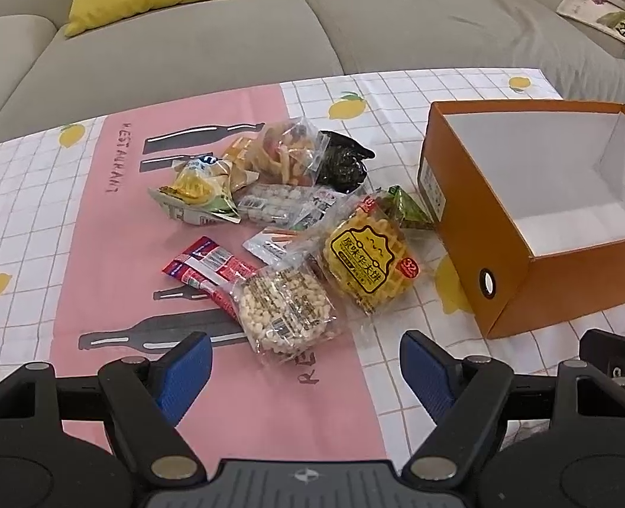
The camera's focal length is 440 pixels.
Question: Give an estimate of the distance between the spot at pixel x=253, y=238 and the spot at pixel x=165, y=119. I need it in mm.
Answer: Best guess: 299 mm.

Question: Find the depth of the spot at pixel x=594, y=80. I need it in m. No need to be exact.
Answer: 0.80 m.

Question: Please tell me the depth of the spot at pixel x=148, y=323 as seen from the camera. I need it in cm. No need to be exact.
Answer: Its depth is about 39 cm.

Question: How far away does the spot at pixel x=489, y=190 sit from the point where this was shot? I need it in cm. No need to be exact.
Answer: 33 cm, roughly.

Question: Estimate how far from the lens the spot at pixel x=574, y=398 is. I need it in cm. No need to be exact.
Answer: The spot at pixel x=574, y=398 sits about 8 cm away.

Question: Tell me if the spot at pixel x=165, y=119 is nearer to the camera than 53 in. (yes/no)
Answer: Yes.

